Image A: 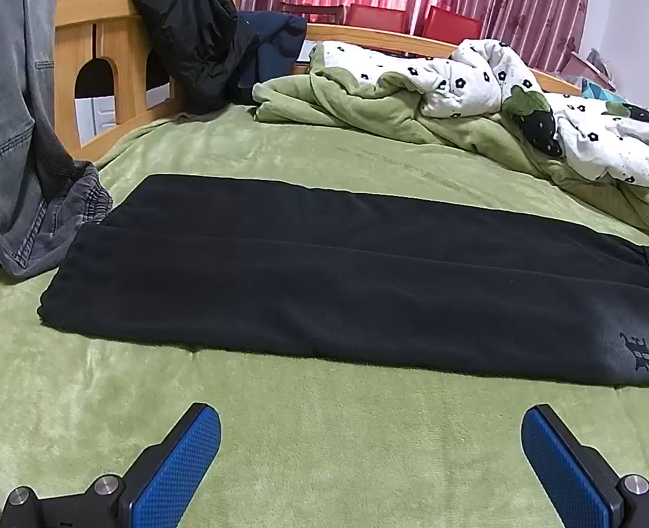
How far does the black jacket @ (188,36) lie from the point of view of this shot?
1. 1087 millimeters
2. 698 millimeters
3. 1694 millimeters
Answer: 2
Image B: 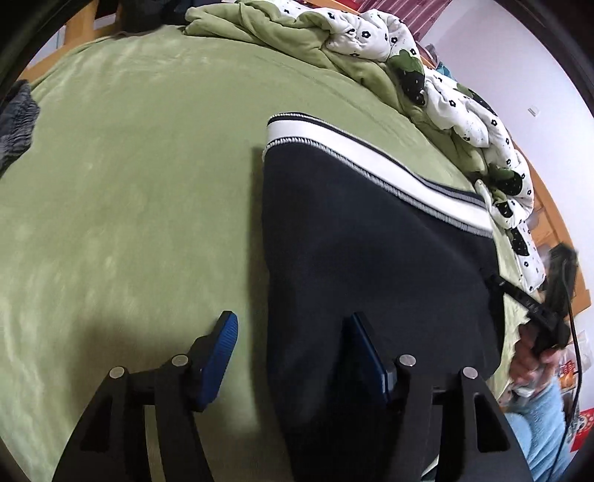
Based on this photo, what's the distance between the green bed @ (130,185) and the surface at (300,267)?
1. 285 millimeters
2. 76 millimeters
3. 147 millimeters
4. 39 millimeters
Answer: 3
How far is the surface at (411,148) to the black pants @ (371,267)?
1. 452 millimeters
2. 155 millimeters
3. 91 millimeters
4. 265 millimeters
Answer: 1
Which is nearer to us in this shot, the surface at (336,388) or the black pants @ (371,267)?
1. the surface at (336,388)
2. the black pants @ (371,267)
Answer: 1
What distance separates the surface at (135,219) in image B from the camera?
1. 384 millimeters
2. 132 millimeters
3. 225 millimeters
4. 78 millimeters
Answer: 2
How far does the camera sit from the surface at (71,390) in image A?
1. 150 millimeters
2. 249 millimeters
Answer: 2
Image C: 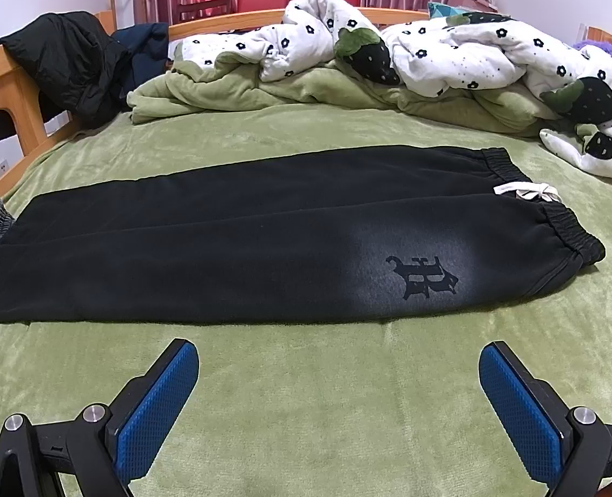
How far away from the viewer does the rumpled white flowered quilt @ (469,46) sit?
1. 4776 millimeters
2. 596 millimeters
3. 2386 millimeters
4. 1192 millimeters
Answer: 2
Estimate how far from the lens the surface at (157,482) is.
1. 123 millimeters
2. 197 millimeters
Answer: 2
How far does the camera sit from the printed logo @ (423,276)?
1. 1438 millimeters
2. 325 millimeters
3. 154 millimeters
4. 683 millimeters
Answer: 2
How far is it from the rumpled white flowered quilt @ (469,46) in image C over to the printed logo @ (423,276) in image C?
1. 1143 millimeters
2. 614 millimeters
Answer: 2
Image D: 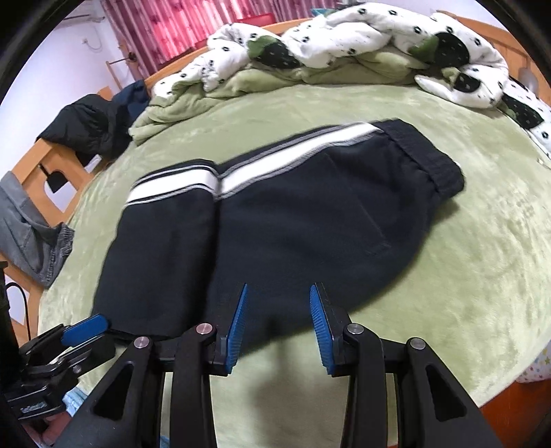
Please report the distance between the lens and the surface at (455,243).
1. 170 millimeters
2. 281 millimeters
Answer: 1
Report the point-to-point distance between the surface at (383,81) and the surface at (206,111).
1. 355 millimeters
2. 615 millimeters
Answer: 2
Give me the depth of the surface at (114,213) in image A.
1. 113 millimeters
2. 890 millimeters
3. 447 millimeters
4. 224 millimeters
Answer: 3
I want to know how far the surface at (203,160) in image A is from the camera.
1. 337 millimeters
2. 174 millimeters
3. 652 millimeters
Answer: 3
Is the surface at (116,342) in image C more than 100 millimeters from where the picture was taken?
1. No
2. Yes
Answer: 2
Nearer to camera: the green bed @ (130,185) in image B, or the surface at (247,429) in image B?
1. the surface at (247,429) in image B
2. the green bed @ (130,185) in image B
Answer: 1
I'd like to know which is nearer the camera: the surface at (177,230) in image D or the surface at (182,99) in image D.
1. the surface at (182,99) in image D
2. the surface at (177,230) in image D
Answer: 2
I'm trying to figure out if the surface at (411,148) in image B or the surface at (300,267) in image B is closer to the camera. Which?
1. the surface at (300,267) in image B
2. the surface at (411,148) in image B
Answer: 1
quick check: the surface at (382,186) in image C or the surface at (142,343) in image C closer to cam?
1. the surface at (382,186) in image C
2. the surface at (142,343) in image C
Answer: 2
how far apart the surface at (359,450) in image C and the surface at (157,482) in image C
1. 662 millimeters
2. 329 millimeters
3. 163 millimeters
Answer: 3
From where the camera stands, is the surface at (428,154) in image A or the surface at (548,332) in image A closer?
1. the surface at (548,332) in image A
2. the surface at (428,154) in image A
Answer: 1
